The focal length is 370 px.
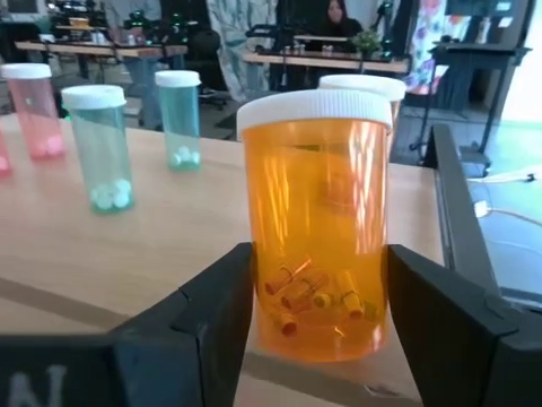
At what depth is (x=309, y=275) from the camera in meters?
0.093

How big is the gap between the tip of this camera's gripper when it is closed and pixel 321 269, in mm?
16

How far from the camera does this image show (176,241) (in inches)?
6.98

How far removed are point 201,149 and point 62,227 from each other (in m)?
0.133

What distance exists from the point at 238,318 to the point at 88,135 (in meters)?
0.147

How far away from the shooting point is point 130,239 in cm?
17.8

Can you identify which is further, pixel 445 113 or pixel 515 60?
pixel 445 113

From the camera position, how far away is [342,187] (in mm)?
90

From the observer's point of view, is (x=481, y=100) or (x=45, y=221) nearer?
(x=45, y=221)

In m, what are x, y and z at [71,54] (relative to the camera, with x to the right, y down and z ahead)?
(-1.780, -1.328, 3.282)

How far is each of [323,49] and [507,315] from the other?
3256 mm

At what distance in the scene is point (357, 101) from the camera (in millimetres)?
88

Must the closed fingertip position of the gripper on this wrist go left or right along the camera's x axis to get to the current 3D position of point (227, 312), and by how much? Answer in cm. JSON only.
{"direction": "left", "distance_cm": 2.4}

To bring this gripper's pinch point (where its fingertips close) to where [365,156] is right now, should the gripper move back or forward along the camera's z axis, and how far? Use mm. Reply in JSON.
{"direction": "back", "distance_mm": 19}

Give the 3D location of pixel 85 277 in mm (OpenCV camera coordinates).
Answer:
(-76, 31, 152)

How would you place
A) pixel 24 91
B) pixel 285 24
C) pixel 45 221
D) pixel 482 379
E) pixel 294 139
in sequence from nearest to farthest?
pixel 482 379 < pixel 294 139 < pixel 45 221 < pixel 24 91 < pixel 285 24

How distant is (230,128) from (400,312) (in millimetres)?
3926

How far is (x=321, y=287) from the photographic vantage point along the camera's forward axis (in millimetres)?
93

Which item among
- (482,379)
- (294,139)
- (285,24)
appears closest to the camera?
(482,379)

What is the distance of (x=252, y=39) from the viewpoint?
3.425 metres

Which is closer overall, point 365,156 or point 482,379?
point 482,379

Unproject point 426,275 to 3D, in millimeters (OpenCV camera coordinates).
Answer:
(35, 16, 80)

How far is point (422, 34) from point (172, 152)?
4.019 m

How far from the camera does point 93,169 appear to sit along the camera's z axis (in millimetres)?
196

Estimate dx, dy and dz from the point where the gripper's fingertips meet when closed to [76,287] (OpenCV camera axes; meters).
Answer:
(-0.093, 0.016, 0.038)

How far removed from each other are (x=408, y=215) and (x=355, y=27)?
329.4 cm

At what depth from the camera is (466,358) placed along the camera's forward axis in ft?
0.213
